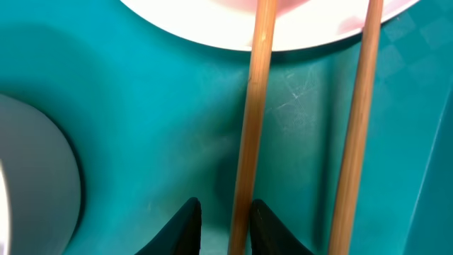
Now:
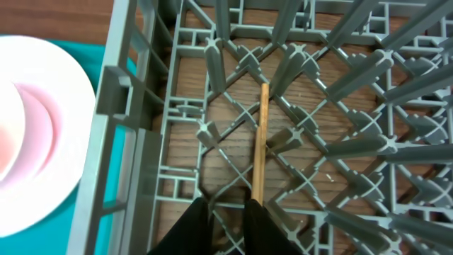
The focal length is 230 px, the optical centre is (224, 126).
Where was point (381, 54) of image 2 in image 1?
out of view
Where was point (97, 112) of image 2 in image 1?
out of view
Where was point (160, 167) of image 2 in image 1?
out of view
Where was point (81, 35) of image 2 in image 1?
out of view
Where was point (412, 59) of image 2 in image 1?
out of view
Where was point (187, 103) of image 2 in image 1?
out of view
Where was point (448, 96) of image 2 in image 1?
out of view
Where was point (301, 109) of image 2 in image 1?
out of view
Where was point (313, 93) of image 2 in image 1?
out of view
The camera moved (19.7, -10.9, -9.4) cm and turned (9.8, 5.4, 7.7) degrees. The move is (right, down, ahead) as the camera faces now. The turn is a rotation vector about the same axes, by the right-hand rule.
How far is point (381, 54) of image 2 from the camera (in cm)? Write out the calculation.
In image 1: out of view, so can't triangulate
Depth by eye ≈ 13.2 cm
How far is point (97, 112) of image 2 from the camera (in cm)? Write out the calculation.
In image 1: out of view, so can't triangulate
Depth by eye ≈ 12.6 cm
